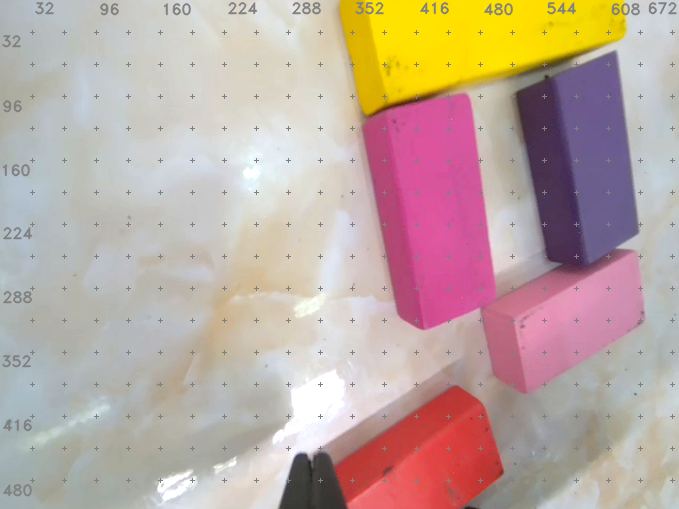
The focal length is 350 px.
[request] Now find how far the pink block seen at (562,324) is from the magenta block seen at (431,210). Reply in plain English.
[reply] The 3D distance between the magenta block seen at (431,210) and the pink block seen at (562,324) comes to 0.066 m.
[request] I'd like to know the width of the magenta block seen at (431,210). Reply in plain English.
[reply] The span of the magenta block seen at (431,210) from edge to edge is 0.031 m.
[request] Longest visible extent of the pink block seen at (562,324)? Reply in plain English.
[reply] Judging from the image, the pink block seen at (562,324) is about 0.062 m long.
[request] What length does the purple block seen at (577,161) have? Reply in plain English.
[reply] From one end to the other, the purple block seen at (577,161) is roughly 0.060 m.
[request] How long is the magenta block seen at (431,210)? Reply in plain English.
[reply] The longest side of the magenta block seen at (431,210) is approximately 0.059 m.
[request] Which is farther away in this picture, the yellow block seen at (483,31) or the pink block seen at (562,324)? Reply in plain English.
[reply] As for the yellow block seen at (483,31) and the pink block seen at (562,324), the farther away is the pink block.
